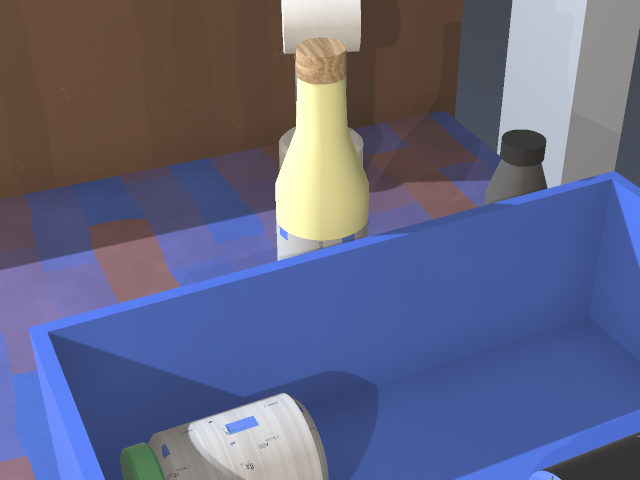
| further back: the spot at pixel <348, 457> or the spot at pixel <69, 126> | spot at pixel <69, 126> |
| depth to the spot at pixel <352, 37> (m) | 0.833 |
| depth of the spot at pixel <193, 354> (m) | 0.594 |
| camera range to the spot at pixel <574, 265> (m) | 0.705 |
